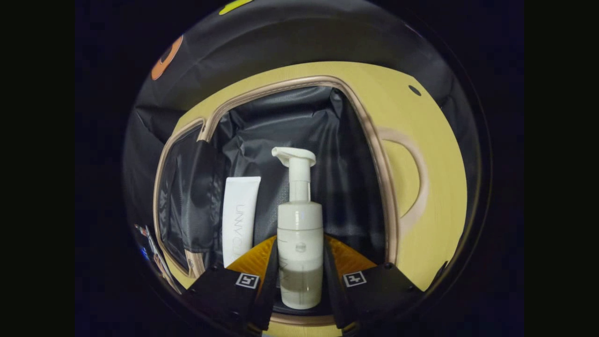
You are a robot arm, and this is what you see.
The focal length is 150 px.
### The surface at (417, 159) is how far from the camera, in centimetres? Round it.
about 21 cm

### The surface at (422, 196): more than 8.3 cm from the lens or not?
yep

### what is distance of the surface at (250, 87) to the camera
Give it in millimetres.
about 338 mm

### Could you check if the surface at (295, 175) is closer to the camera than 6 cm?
nope

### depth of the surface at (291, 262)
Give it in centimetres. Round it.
about 11 cm

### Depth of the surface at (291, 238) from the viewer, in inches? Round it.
about 4 in

